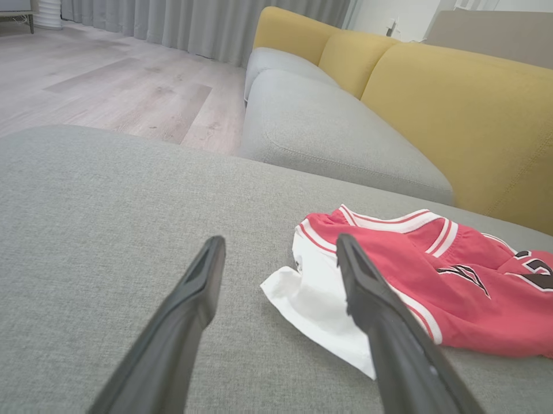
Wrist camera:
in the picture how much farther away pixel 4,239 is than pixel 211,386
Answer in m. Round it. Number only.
0.04
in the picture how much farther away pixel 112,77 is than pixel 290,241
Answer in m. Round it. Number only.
1.52
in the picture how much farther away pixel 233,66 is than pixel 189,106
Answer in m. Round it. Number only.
1.56
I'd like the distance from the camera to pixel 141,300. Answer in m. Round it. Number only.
0.19
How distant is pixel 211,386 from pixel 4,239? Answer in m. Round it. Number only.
0.19
